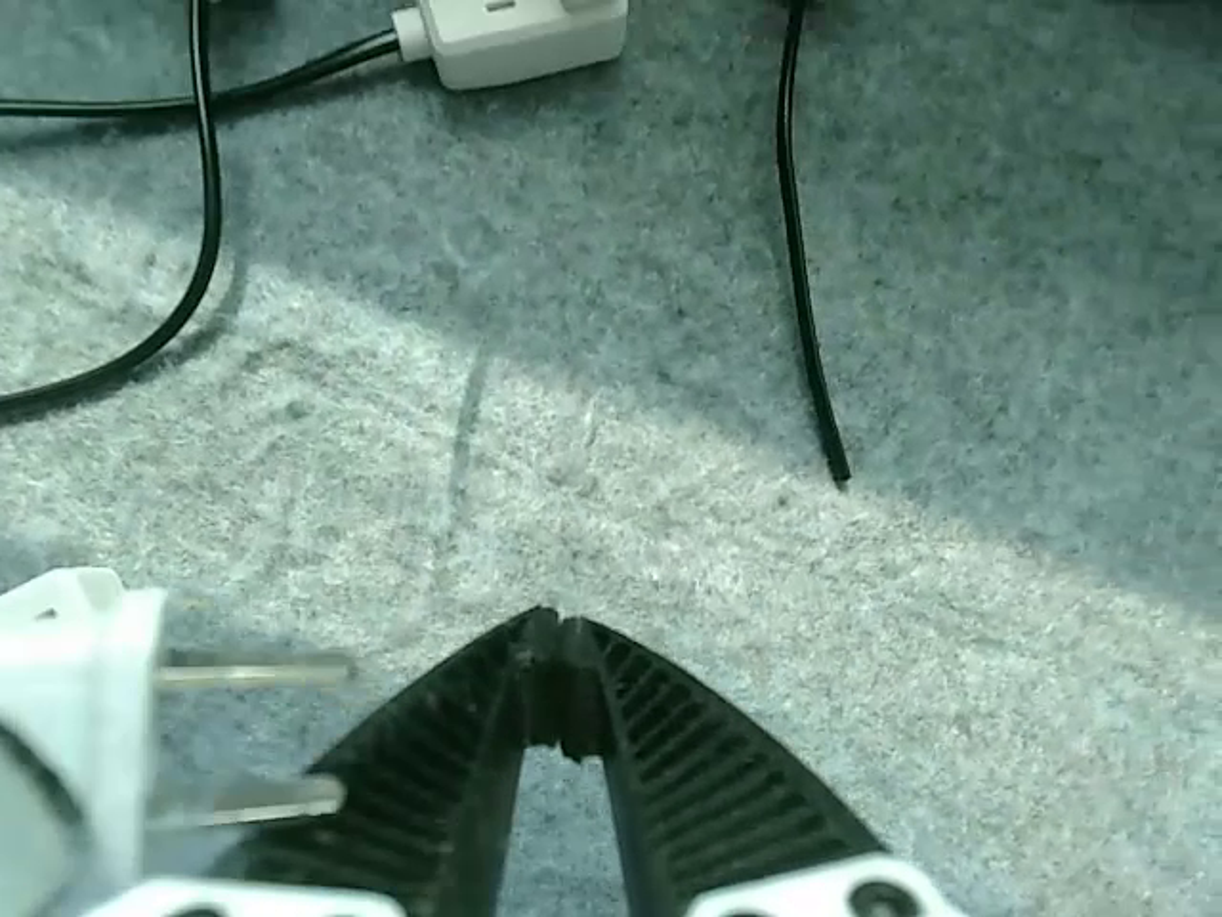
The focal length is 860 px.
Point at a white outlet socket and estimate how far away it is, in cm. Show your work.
Pixel: (508, 33)
Opposite edges: (400, 45), (623, 45)
Apparent span = 623 - 400 = 223 px
True span ≈ 5.5 cm
Distance = focal length * true span / apparent span = 860 * 5.5 / 223 = 21.2 cm
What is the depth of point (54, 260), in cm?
20.1
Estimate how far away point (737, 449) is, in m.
0.217
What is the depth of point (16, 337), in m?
0.197
